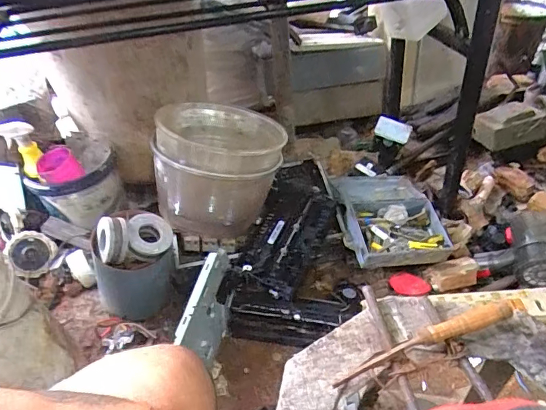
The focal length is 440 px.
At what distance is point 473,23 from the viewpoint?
947 mm

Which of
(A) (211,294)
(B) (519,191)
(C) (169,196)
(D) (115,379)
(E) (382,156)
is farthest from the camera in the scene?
(E) (382,156)

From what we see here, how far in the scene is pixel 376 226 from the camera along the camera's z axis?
1.030 metres

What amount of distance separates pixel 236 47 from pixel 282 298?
863 millimetres

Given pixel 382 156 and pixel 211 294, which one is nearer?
pixel 211 294

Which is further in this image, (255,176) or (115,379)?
(255,176)

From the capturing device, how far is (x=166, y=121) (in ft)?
3.419

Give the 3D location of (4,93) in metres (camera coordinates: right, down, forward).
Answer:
(-0.667, -0.275, 1.095)

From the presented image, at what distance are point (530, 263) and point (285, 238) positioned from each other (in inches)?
20.17

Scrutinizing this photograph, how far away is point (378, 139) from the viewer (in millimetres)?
1347

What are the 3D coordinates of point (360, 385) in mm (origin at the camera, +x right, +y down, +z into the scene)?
(97, 200, 486)

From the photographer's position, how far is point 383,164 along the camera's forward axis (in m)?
1.354

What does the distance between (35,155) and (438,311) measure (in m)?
0.946

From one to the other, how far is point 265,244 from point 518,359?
1.947 feet

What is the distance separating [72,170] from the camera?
3.445 feet

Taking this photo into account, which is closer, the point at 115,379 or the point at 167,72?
the point at 115,379

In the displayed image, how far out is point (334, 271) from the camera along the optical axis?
41.96 inches

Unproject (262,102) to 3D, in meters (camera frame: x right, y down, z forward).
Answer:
(-0.039, -0.384, 1.666)

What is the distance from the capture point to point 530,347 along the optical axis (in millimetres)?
503

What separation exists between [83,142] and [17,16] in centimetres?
32.9

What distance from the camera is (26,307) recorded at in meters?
0.697

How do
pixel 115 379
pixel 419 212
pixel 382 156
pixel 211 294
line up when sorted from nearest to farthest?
pixel 115 379
pixel 211 294
pixel 419 212
pixel 382 156

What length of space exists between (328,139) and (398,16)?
520 mm
